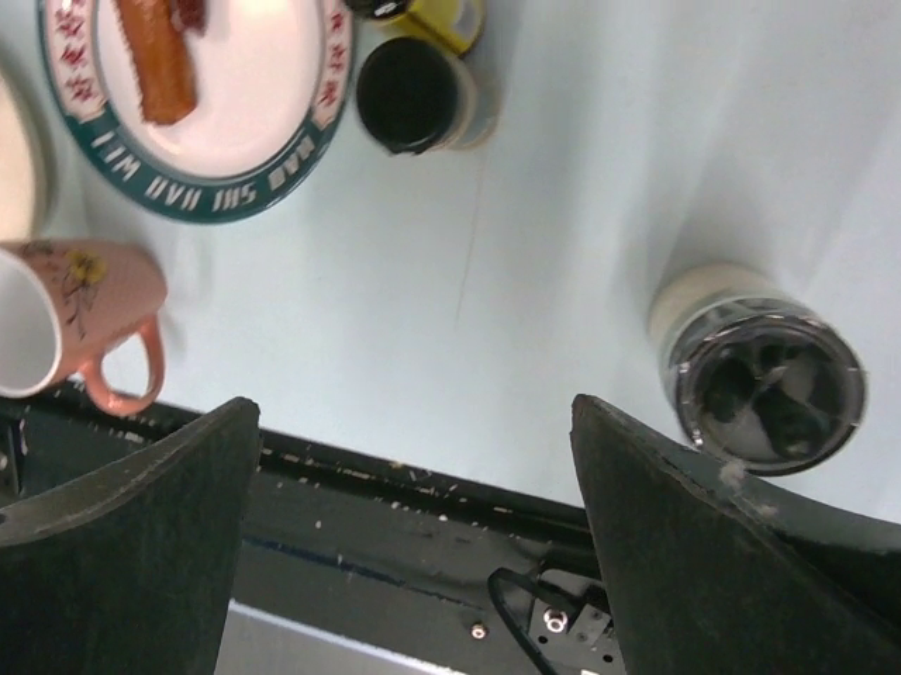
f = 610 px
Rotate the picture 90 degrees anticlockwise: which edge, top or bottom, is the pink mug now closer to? Bottom.
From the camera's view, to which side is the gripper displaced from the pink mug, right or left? Right.
